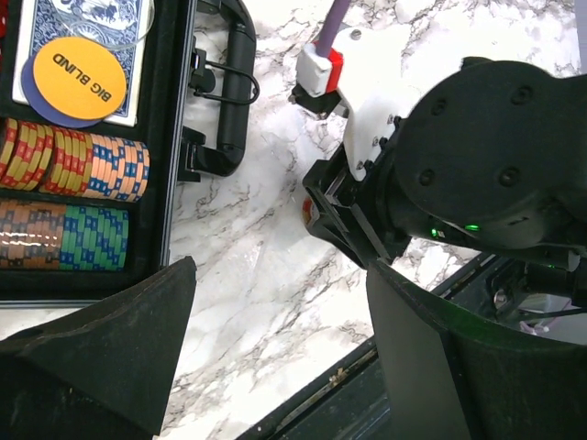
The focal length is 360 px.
Need to know if point 178,193 is further from the camera than the blue card deck at 83,23.
Answer: yes
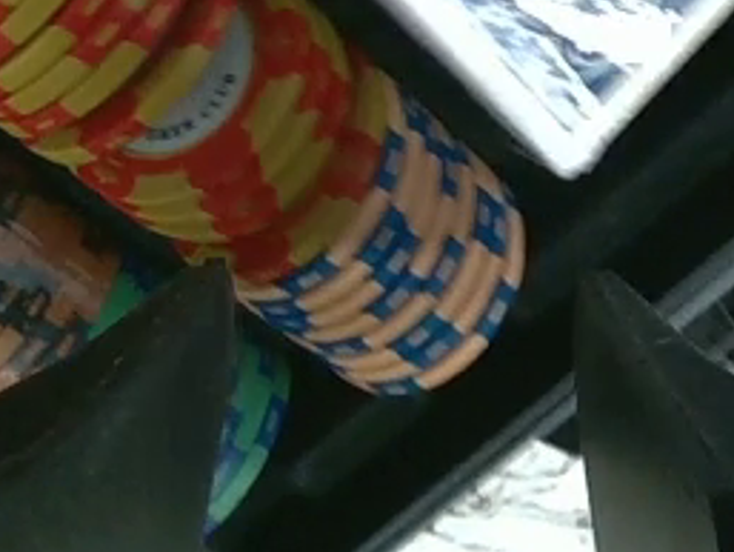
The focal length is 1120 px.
Need to know if point 501,413 is further from the camera than point 95,64.
Answer: yes
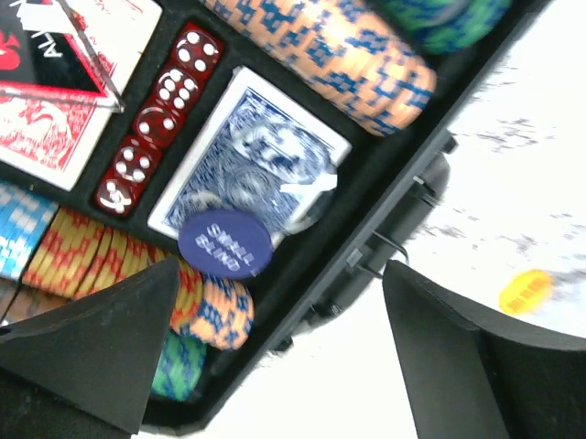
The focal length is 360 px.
Need to know if the blue card deck at 252,151 is further from the camera than point 458,256.
Answer: no
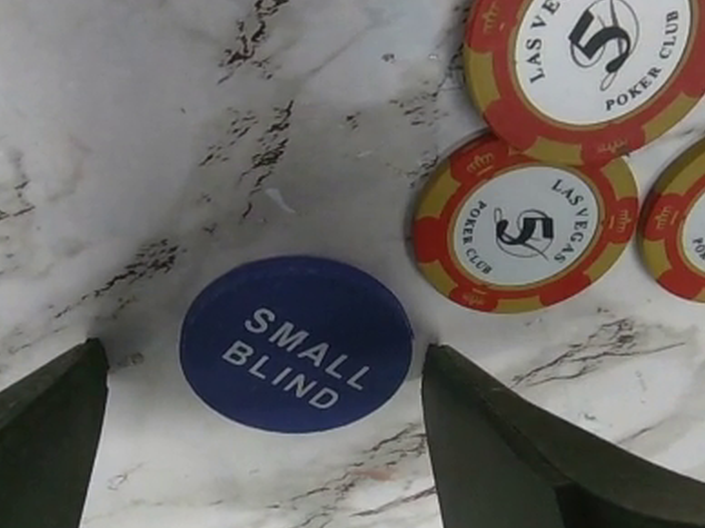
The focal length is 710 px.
Need to know if point 304,354 is further from the camera than point 277,191.
Answer: yes
